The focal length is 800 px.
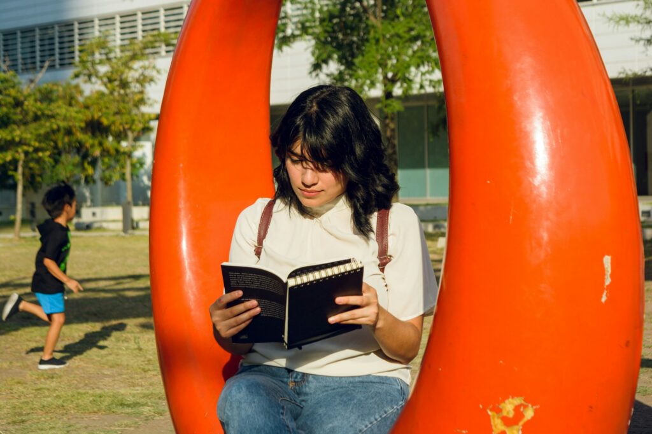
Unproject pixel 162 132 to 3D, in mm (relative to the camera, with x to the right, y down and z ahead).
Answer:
(-661, -343, 3242)

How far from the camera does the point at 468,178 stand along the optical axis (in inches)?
81.2

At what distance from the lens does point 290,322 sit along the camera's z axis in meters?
2.22

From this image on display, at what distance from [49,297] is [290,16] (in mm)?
12376

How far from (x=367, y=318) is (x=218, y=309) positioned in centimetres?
47

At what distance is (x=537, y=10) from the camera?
2045 mm

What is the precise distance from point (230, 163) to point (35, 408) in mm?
2535

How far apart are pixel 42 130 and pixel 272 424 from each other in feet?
62.6

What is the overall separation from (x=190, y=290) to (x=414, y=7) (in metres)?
14.0

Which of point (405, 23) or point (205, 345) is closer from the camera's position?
point (205, 345)

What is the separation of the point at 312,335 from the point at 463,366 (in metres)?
0.44

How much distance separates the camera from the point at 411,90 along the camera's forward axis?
16219 mm

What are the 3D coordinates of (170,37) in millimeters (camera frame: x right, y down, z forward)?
(-5028, -5813, 26094)

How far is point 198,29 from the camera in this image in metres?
3.18

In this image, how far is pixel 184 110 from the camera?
3191 mm

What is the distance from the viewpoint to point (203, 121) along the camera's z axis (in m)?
3.23

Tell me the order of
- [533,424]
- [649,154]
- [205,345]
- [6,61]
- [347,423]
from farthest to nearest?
[6,61], [649,154], [205,345], [347,423], [533,424]

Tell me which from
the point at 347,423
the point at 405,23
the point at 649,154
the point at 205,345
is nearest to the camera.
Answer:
the point at 347,423

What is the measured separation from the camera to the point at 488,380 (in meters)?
2.02

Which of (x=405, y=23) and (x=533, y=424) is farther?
(x=405, y=23)

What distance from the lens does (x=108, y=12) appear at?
106 feet

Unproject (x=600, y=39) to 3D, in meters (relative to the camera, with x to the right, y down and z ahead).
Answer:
(8.13, -5.26, 23.86)

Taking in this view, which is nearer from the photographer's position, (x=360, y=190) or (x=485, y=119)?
(x=485, y=119)
